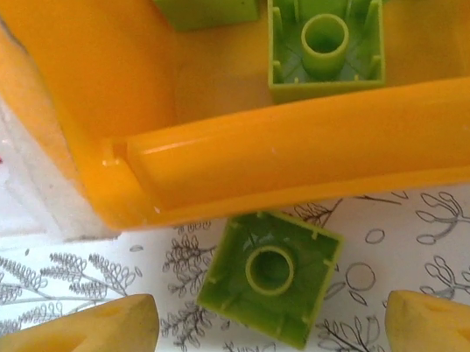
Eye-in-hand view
Input: is the orange bin at column 335, row 144 down or up from the upside-down green brick at column 271, row 275 in the frame
1: up
2: down
Output: 1
Input: Tell me: which way should the gripper move sideways to avoid the orange bin at column 335, row 144, left or right?
1: right
2: left
Output: 2
